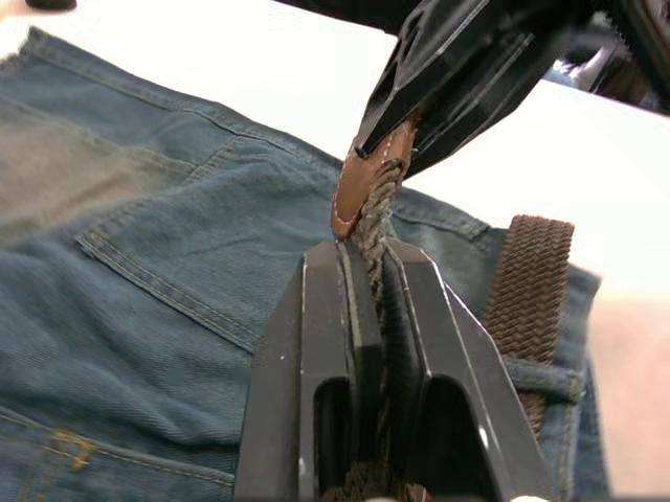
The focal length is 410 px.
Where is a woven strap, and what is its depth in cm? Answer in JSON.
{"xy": [529, 287], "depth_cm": 22.1}
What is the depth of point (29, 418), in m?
0.159
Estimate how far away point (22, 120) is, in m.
0.315
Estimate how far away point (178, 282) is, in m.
0.220
